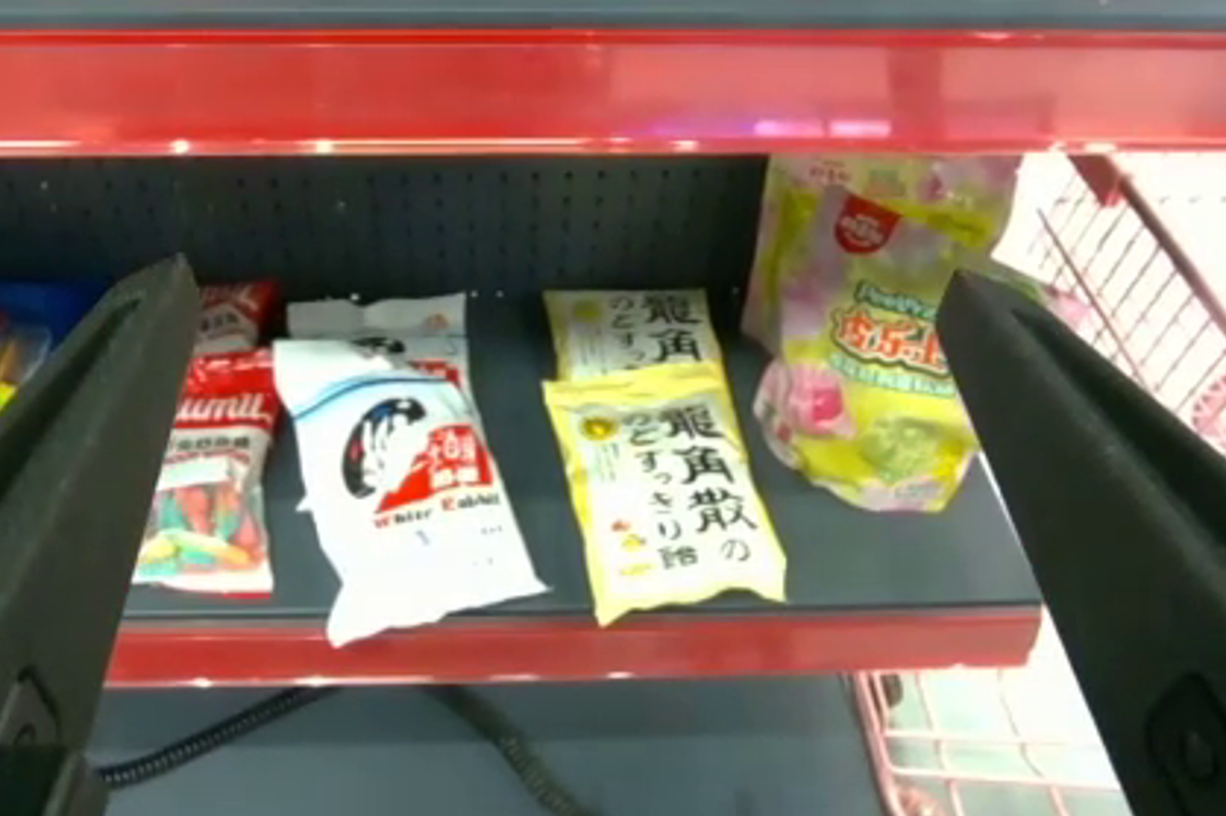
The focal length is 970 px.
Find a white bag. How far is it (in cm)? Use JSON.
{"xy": [403, 485], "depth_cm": 58.4}
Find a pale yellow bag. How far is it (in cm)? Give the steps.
Position in the image: (661, 456)
Endpoints: (575, 512), (746, 471)
Apparent size = √((746 - 575)² + (512 - 471)²) = 176 px
True size ≈ 11.4 cm
Distance from the camera = focal length × true size / apparent size = 970 × 11.4 / 176 = 62.8 cm
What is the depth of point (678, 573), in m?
0.574
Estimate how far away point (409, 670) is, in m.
0.568
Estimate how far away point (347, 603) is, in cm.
55.0
